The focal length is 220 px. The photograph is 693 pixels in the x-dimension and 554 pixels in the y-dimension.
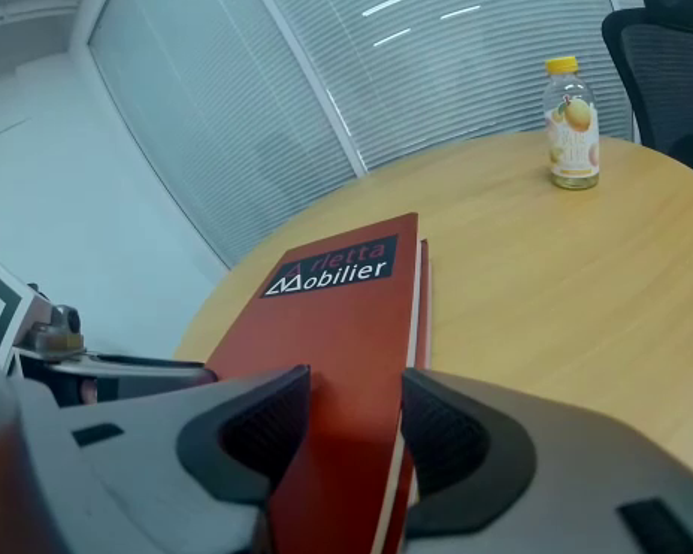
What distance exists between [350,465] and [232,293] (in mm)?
463

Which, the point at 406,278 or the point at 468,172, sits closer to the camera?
the point at 406,278

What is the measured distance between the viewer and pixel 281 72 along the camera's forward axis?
59.4 centimetres

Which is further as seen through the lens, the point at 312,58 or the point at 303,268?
the point at 312,58

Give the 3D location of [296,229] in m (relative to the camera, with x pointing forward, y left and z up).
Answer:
(0.607, 0.139, 0.131)

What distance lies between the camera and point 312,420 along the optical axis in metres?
0.11

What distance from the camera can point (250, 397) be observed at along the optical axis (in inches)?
2.98

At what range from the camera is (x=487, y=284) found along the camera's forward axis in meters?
0.19

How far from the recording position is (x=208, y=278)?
133.1 cm

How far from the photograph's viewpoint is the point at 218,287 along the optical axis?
0.56m

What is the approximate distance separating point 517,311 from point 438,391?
0.416 feet

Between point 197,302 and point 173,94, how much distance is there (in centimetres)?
114.1

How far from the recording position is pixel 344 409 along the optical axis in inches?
4.27

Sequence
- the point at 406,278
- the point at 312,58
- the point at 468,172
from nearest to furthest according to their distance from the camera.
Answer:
the point at 406,278, the point at 468,172, the point at 312,58

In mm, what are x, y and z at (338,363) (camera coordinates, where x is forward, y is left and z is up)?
(123, 5, -48)

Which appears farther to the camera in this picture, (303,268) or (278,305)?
(303,268)

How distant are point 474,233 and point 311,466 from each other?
27.4cm

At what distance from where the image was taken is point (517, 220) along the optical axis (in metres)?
0.23

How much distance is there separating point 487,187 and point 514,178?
50 mm

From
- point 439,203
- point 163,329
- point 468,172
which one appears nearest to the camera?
point 439,203

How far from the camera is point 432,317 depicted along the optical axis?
0.643ft

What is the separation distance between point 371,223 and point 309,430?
0.36 metres

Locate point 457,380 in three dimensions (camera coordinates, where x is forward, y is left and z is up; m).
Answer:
(0.089, -0.048, -0.046)
